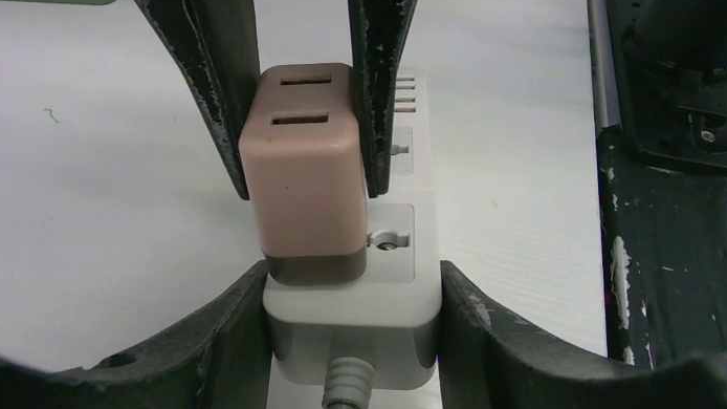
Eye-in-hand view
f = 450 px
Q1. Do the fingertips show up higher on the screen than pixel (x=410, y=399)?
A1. Yes

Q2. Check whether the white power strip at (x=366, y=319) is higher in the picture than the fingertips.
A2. No

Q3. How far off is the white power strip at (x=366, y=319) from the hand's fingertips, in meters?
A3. About 0.038 meters

